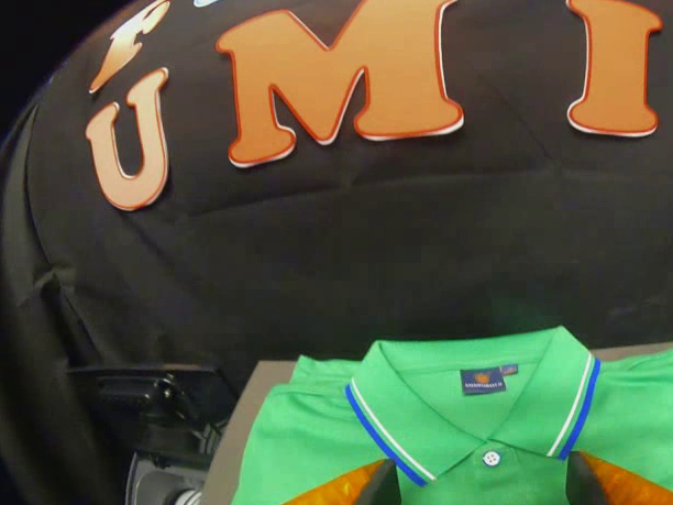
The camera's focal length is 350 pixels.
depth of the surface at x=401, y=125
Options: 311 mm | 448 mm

448 mm

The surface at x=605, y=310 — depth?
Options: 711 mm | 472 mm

472 mm

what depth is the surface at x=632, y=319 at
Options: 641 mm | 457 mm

457 mm

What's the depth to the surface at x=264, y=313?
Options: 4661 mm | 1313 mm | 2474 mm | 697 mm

697 mm

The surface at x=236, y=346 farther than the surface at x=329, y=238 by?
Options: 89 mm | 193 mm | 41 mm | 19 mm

193 mm

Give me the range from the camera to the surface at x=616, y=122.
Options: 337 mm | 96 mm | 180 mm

337 mm

